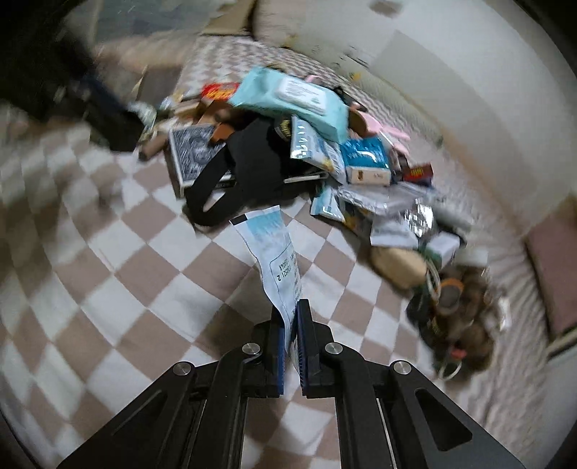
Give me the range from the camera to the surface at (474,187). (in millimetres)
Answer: 800 mm
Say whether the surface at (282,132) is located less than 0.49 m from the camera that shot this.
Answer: Yes
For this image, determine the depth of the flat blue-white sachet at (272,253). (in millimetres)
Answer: 93 mm
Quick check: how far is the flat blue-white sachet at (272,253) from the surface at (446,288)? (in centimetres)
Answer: 22.9 cm
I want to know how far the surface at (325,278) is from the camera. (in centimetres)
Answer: 20.1 cm
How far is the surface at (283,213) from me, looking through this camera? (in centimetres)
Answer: 22.2 cm
